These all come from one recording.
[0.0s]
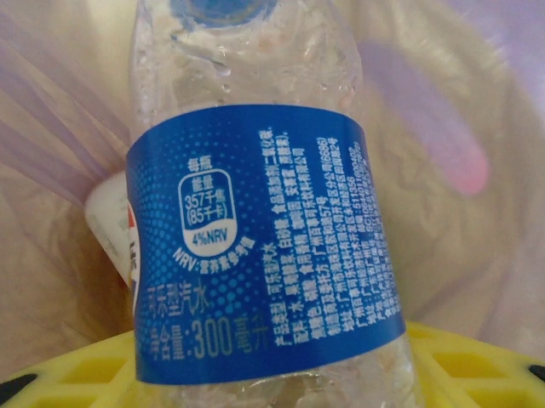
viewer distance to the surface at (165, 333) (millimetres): 61
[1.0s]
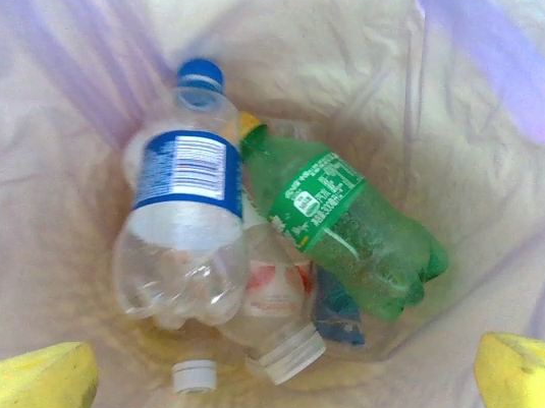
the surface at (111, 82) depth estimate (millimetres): 207
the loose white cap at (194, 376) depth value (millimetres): 270
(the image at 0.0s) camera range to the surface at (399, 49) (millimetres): 137
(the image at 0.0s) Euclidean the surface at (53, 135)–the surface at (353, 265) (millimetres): 167
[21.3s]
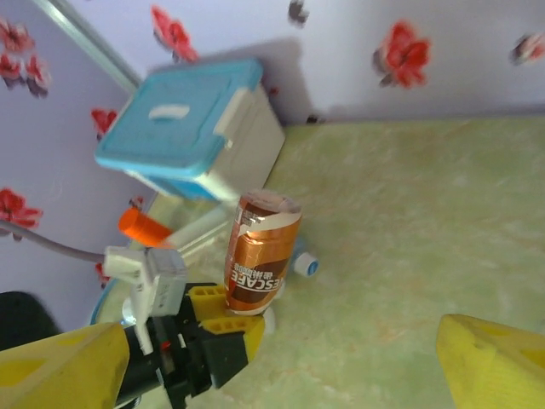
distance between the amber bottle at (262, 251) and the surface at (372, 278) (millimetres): 256
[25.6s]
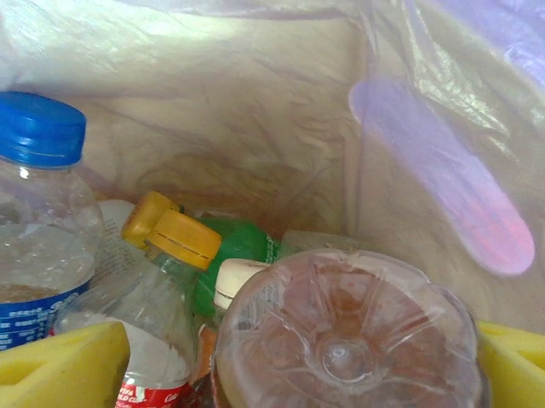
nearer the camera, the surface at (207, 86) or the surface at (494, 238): surface at (494, 238)
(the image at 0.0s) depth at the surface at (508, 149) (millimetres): 127
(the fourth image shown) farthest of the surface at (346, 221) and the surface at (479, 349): surface at (346, 221)
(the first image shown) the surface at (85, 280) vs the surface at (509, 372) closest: surface at (509, 372)
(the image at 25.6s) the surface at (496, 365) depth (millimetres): 68
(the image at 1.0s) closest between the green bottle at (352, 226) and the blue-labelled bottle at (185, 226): blue-labelled bottle
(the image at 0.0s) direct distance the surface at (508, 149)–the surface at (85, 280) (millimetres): 294
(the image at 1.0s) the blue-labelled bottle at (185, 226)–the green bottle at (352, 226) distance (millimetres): 99
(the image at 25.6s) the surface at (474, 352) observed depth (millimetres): 73
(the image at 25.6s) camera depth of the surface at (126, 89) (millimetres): 136
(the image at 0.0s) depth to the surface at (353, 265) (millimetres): 64
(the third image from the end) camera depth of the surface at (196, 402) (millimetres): 272
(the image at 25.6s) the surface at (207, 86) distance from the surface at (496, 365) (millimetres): 134
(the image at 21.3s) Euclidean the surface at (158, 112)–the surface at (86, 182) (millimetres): 263
